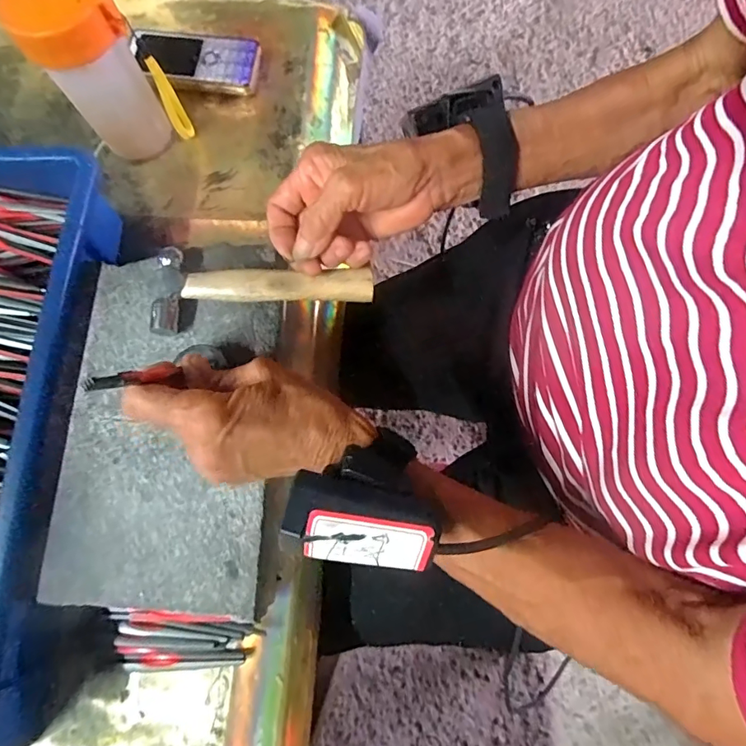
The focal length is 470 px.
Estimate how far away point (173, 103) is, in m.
0.399
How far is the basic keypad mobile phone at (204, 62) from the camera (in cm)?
44.6
